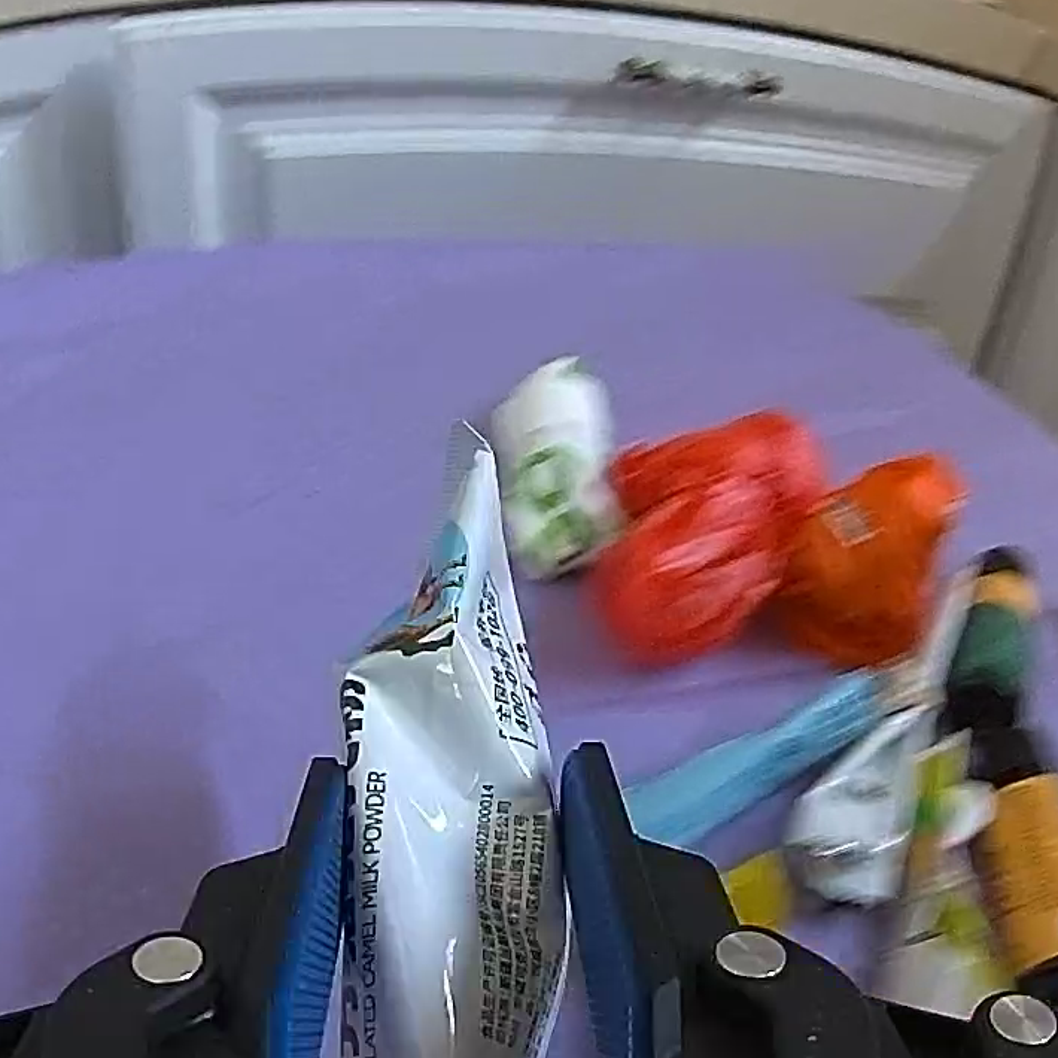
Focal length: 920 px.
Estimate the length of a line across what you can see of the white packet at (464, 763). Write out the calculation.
True size ≈ 2.7 cm
Edge pixels: (346, 763), (550, 764)
Size in pixels = √((550 − 346)² + (764 − 763)²) = 204 px
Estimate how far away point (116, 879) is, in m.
0.17
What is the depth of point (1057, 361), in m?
0.72
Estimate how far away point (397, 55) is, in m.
0.52
